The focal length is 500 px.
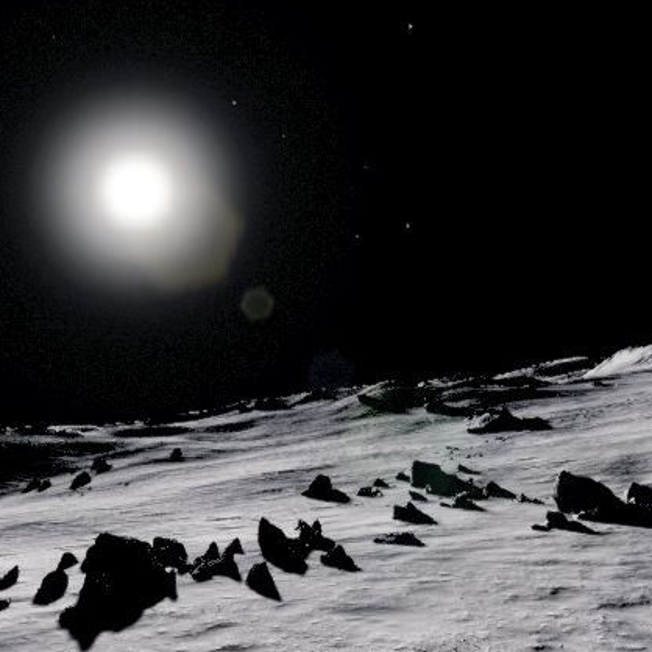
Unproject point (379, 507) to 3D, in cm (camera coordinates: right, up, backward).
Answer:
(219, -788, -2130)

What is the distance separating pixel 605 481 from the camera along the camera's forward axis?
22433mm

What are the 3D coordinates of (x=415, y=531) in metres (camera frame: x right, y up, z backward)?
(2.73, -6.52, -15.72)

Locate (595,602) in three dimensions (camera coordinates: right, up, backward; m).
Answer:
(4.26, -4.49, -8.24)

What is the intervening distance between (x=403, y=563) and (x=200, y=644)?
5797mm

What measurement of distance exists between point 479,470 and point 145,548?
2353 cm

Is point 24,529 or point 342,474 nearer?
point 24,529

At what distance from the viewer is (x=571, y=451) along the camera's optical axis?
107ft

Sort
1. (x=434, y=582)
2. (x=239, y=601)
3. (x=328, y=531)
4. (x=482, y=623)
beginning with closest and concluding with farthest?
1. (x=482, y=623)
2. (x=239, y=601)
3. (x=434, y=582)
4. (x=328, y=531)

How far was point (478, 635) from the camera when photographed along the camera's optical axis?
6988mm

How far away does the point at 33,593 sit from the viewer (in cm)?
1025

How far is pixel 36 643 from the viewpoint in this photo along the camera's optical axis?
6.94 meters

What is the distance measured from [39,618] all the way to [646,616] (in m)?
9.73

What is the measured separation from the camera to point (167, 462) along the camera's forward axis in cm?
6564

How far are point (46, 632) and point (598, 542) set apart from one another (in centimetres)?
1233

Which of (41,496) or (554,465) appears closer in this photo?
(554,465)

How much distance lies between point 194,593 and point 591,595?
7.11m

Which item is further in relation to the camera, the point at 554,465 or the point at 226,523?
the point at 554,465

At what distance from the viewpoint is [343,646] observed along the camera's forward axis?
6659mm

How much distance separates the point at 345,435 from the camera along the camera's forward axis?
76.5m

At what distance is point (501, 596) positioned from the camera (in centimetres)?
872

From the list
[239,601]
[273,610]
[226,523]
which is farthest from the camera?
[226,523]

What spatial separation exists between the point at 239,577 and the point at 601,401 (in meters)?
74.1
